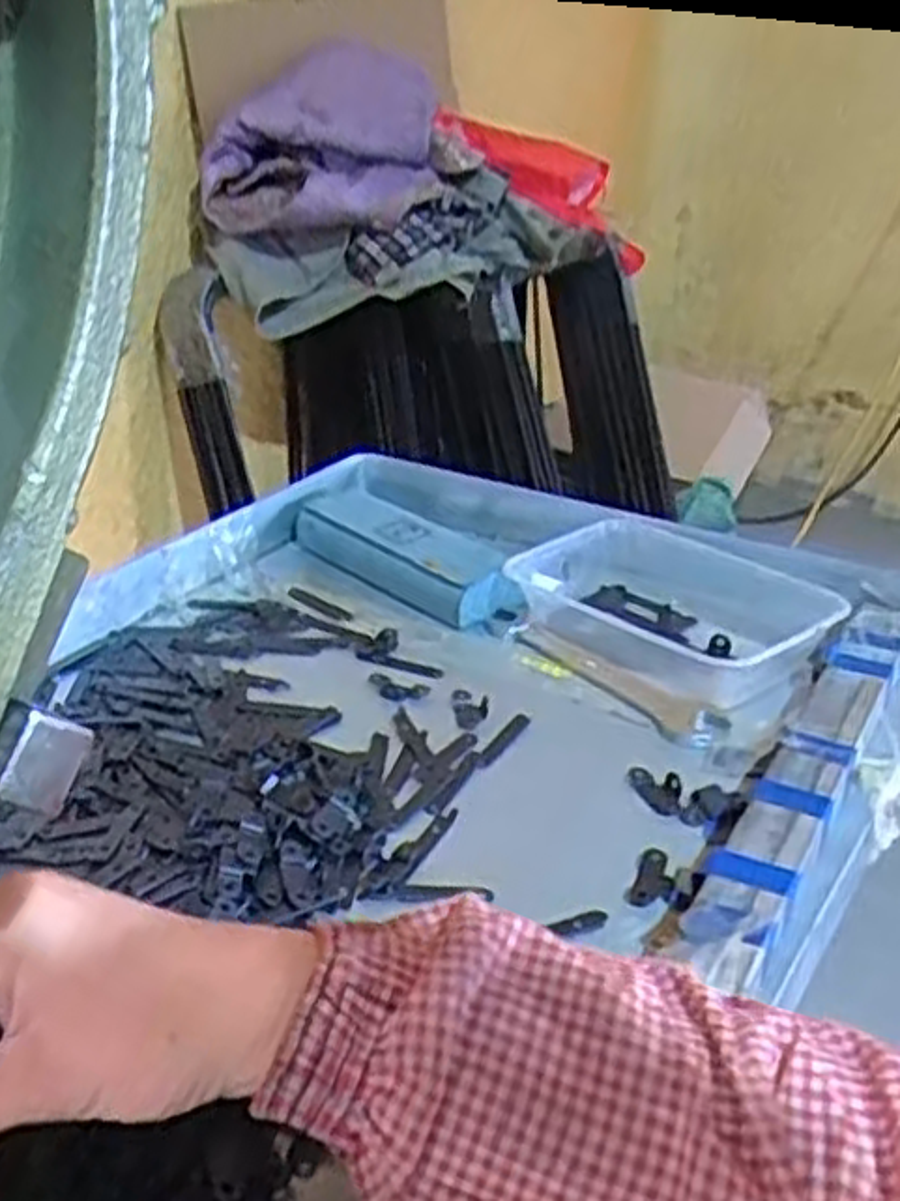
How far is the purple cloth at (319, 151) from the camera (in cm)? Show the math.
Endpoints: (199, 179), (439, 179)
Physical size ≈ 30.1 cm
Size in the image = 439 − 199 = 240 px
Focal length ≈ 1180 px
Depth = focal length × physical size ÷ size in the image = 1180 × 30.1 ÷ 240 = 148.0 cm
